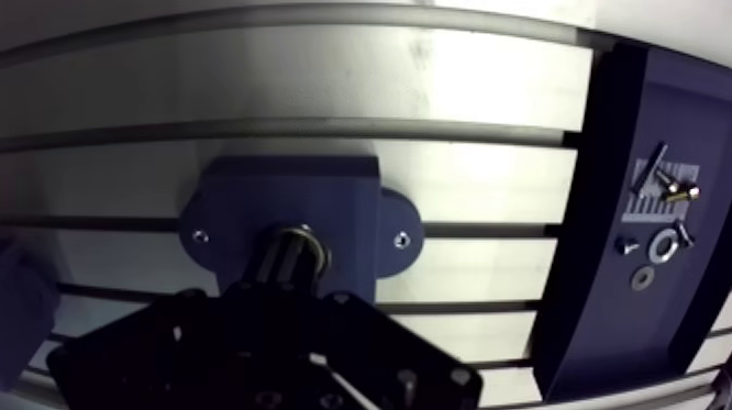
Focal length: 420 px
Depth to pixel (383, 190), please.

Approximately 19.0 cm.

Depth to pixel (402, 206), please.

Approximately 19.0 cm.

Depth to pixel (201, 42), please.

Approximately 16.2 cm.

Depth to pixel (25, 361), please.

Approximately 19.6 cm.

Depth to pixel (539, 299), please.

Approximately 23.4 cm.

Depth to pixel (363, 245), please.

Approximately 17.7 cm.

